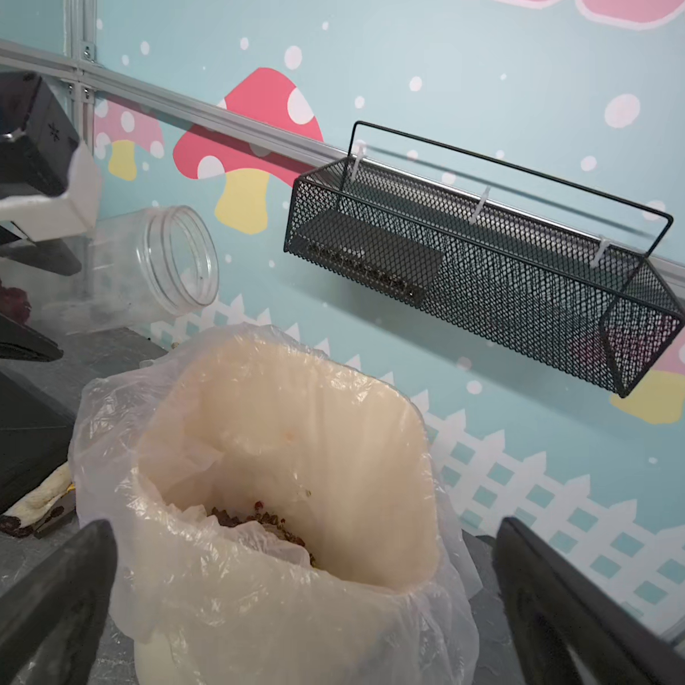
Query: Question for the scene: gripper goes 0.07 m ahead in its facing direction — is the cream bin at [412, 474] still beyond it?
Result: yes
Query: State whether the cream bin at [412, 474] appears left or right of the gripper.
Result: Should be right.
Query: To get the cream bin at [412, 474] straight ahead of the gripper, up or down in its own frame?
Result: Move the gripper down.
